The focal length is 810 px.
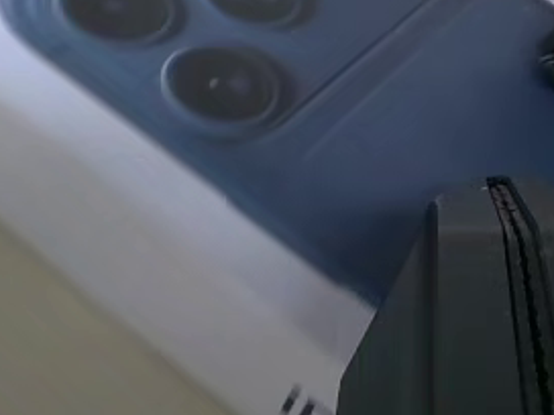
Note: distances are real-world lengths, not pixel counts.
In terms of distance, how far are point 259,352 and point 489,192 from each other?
0.034m

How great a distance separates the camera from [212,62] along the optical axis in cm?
11.5

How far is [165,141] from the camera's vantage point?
10.6 cm

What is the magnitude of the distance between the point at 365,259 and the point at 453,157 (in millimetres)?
25

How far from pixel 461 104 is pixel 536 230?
50 mm

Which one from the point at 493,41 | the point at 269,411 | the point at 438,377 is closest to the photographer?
the point at 438,377

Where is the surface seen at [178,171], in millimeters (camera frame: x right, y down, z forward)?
(-12, -5, 104)

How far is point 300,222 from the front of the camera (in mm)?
103

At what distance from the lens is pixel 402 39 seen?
0.128 metres

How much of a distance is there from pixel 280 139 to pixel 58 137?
0.091 feet

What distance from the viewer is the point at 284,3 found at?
0.412ft

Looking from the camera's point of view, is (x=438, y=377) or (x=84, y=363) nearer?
(x=438, y=377)

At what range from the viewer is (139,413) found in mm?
103

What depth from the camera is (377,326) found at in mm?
71

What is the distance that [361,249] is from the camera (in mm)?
101

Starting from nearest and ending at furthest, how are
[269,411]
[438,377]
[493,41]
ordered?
[438,377]
[269,411]
[493,41]

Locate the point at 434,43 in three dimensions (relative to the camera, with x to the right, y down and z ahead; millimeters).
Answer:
(26, -27, 129)

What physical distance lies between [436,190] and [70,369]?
0.052m

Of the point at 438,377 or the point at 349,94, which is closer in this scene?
the point at 438,377

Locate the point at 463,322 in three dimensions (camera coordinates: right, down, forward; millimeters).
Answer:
(15, 10, 66)

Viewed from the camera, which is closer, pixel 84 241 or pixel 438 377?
pixel 438 377

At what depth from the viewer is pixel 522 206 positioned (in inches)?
3.18

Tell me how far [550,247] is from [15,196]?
68 millimetres
